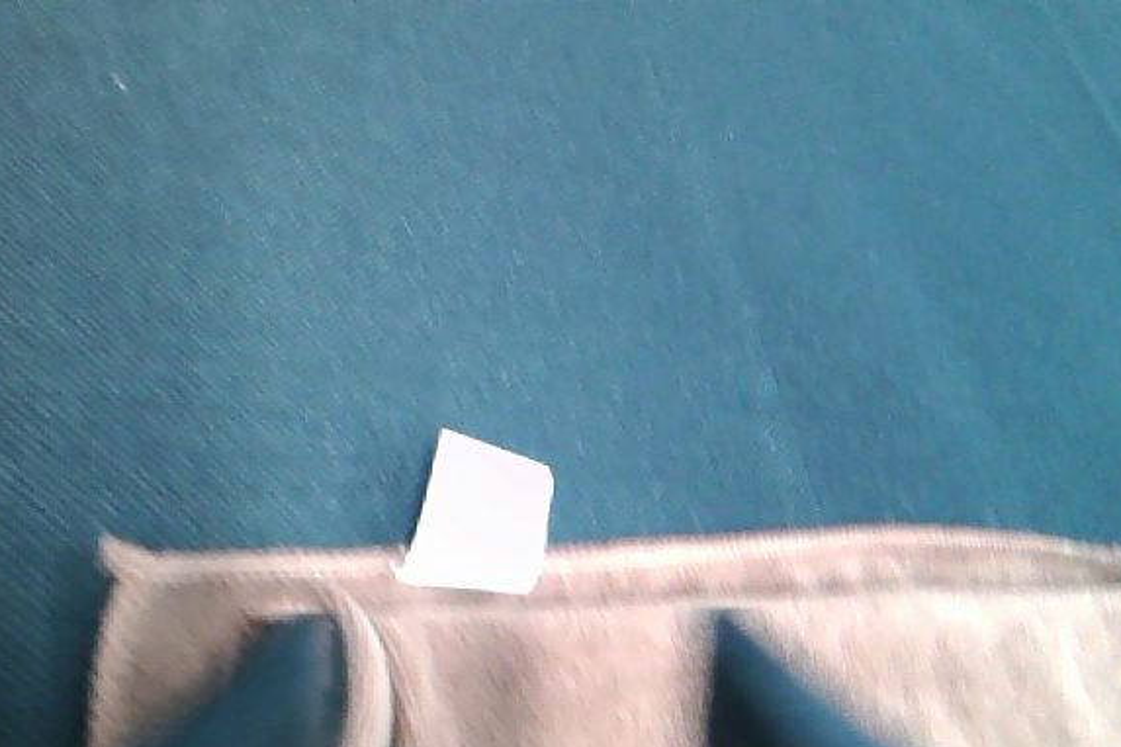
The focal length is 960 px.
Measured from the camera, the small white tag is 8 inches away.
The small white tag has a width of 1 inch.
